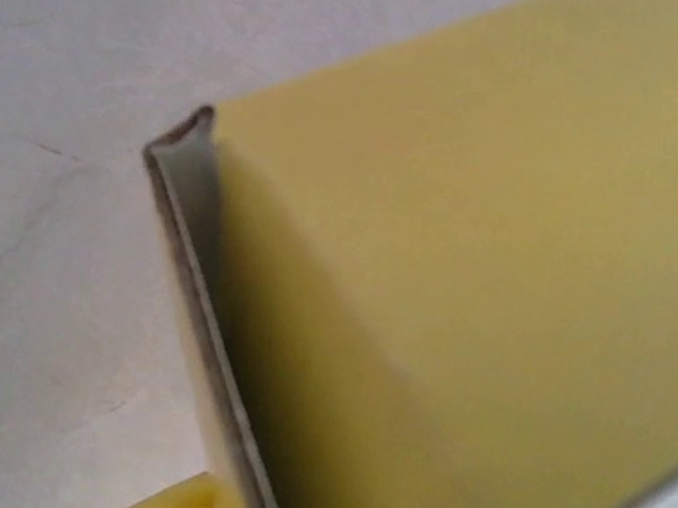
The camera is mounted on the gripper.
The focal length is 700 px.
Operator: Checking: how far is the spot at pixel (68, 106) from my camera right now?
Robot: Looks like 30.3 cm.
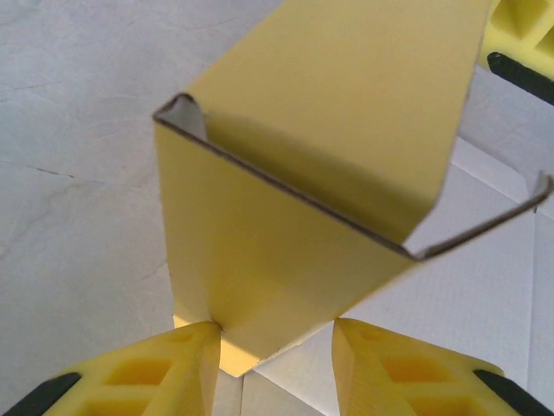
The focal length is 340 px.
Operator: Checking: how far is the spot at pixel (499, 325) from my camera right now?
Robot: Looks like 18.8 cm.
